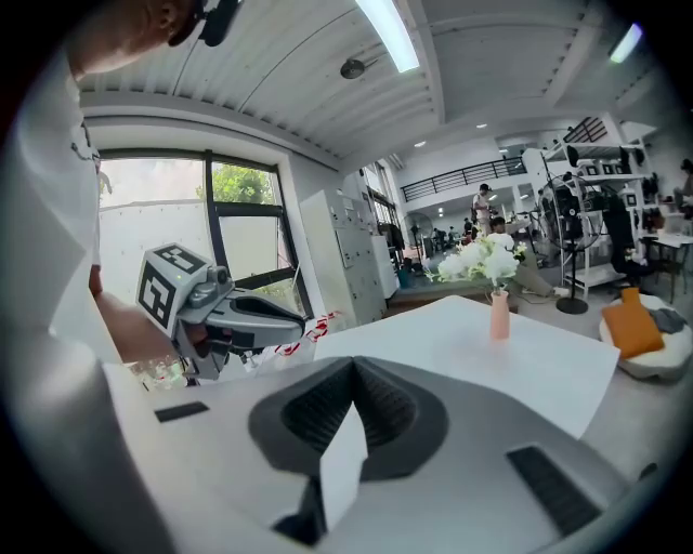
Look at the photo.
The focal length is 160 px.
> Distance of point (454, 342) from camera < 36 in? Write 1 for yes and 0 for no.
1
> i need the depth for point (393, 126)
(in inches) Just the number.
77.8
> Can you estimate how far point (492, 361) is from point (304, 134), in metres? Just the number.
2.864
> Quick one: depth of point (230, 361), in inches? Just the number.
31.9
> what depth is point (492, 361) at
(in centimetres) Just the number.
29.3
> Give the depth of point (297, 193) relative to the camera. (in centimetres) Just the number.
187.5
